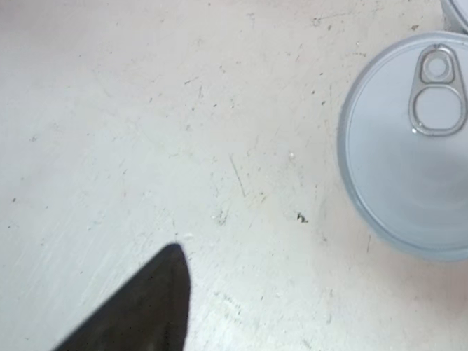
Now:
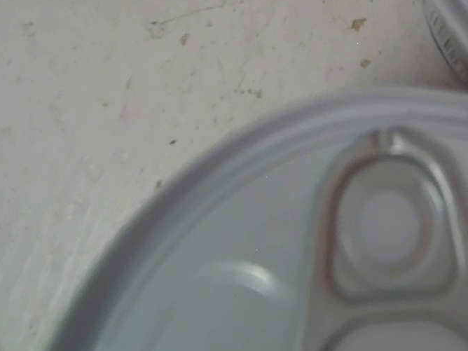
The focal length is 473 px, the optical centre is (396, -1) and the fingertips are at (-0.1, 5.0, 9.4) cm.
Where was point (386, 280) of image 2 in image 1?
[436, 79]
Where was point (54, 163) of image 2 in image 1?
[262, 79]
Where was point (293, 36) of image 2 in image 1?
[383, 30]
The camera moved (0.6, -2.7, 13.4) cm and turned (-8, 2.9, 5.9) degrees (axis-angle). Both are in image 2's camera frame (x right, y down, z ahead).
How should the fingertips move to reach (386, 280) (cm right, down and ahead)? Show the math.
Same point in image 1: (436, 79)
Lens distortion: small
Without the rotation = (436, 79) rotated by (8, -2.9, -5.9) degrees = (416, 9)
Shift in y = 9 - 280 = -271 px
Pixels from centre = 9 - (-1) = 10 px
Depth = (focal length * move down - pixels from centre * move ahead) / shift = (473 * (-2.7) - 10 * 13.4) / (-271) = (-1277.1 - 134) / (-271) = -1411.1 / (-271) = 5.2 cm
Right of the camera ≈ -0.1 cm
Down from the camera ≈ 2.9 cm
Offset = (right, down, depth) - fingertips = (-0.1, 2.9, 5.2) - (-0.1, 5.0, 9.4) = (0.0, -2.1, -4.2) cm
Between the fingers? no
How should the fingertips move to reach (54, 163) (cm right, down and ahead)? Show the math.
Same point in image 1: (262, 79)
Lens distortion: small
Without the rotation = (262, 79) rotated by (8, -2.9, -5.9) degrees = (244, 28)
Shift in x = 244 - 54 = 190 px
Pixels from centre = 244 - 396 = -152 px
Depth = (focal length * move right - pixels from centre * move ahead) / shift = (473 * 0.6 - (-152) * 13.4) / 190 = (283.8 - (-2036.8)) / 190 = 2320.6 / 190 = 12.2 cm
Right of the camera ≈ -8.8 cm
Down from the camera ≈ 4.0 cm
Offset = (right, down, depth) - fingertips = (-8.8, 4.0, 12.2) - (-0.1, 5.0, 9.4) = (-8.7, -1.0, 2.8) cm
Between the fingers? no
